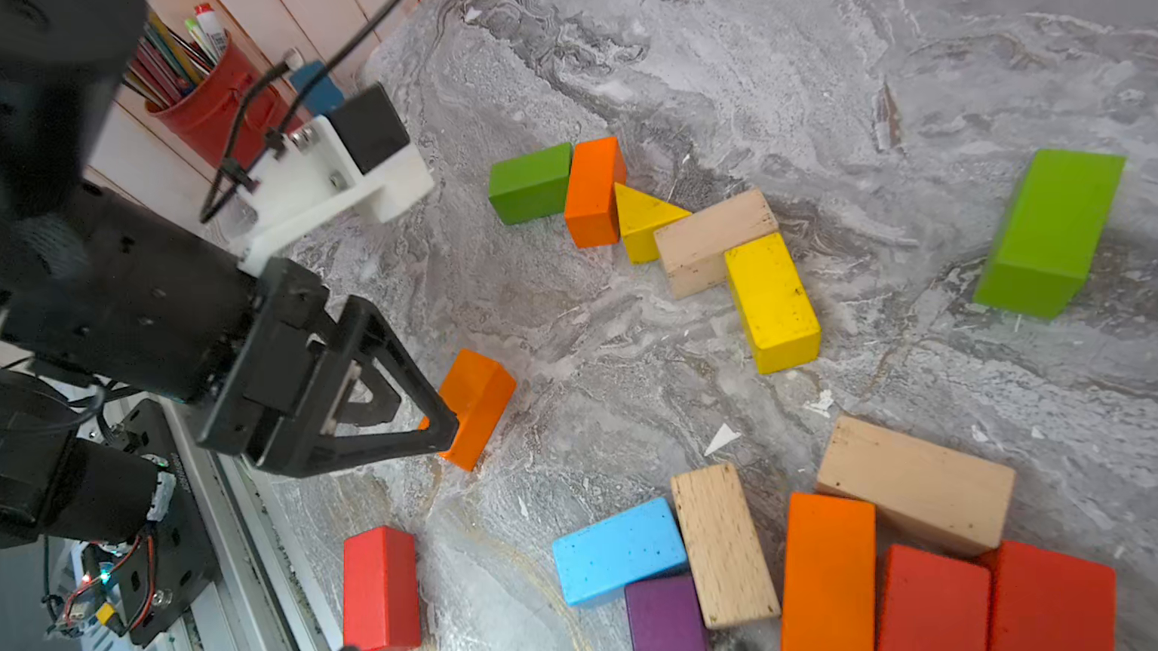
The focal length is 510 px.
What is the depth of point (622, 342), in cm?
30.2
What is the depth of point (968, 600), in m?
0.175
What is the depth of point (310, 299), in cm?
18.4
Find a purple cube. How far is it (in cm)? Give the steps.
Pixel: (665, 623)
Edges: (630, 625), (700, 614)
Apparent span = sqrt((700 - 630)^2 + (625 - 614)^2) = 71 px
Actual span ≈ 2.9 cm
Depth = focal length * actual span / apparent span = 510 * 2.9 / 71 = 20.8 cm
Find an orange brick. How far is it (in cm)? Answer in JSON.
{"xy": [827, 639], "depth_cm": 18.6}
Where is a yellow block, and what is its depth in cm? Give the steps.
Pixel: (781, 324)
Edges: (752, 241), (795, 365)
Apparent span = sqrt((795 - 752)^2 + (365 - 241)^2) = 131 px
Actual span ≈ 6.4 cm
Depth = focal length * actual span / apparent span = 510 * 6.4 / 131 = 24.9 cm
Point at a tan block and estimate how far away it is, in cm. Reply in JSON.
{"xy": [937, 491], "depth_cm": 19.1}
